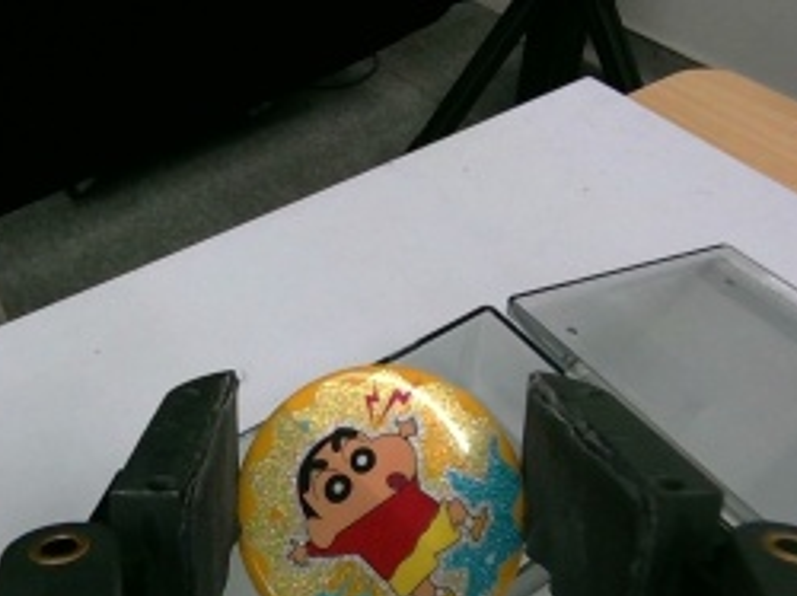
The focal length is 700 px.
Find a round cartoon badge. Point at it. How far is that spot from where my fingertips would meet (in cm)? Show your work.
Where the fingertips would meet: at (375, 422), depth ~ 11.2 cm
Round cartoon badge: at (380, 505), depth ~ 8.6 cm
Ahead = object depth - fingertip depth = 8.6 - 11.2 = -2.6 cm
Right of the fingertips ~ -0.1 cm
Down from the fingertips ~ 0.9 cm
Straight-line distance = sqrt(ahead**2 + right**2 + down**2) = sqrt((-2.6)**2 + (-0.1)**2 + 0.9**2) = 2.8 cm
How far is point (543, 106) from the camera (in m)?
0.333
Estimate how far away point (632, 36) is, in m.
1.331
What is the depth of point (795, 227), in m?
0.272
